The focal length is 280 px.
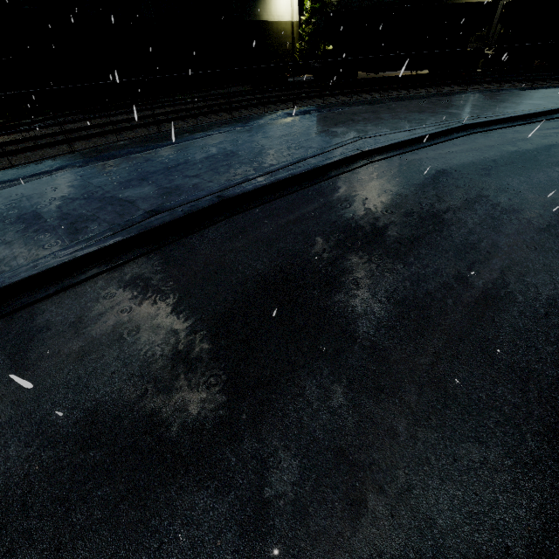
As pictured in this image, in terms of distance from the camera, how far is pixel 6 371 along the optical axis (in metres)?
3.54

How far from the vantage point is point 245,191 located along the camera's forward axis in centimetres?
684

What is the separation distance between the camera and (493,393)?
298 centimetres

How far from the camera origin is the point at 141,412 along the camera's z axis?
9.96 ft

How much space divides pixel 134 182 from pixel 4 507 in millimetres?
7310

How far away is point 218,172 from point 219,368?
6.30 meters

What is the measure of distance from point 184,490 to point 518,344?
403 cm

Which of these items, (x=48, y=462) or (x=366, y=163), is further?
(x=366, y=163)

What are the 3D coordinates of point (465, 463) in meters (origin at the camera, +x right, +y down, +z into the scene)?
(1.67, 1.65, 2.52)

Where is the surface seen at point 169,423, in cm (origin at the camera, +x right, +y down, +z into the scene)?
(-115, 151, 293)

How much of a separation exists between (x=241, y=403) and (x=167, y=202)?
17.3 feet

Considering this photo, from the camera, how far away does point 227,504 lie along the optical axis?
238 centimetres

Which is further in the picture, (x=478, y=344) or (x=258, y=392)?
(x=478, y=344)

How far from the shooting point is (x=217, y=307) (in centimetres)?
421

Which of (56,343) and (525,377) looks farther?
(56,343)

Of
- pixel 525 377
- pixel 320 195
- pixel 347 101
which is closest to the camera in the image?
pixel 525 377

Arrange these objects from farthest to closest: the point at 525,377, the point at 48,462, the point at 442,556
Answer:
the point at 525,377 > the point at 48,462 > the point at 442,556

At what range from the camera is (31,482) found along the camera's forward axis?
2.59 meters

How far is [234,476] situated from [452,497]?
73.3 inches

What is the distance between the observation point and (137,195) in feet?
23.1

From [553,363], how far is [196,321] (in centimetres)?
443

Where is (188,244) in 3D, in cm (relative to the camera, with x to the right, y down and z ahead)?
(-184, -71, 563)

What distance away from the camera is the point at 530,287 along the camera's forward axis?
13.7ft
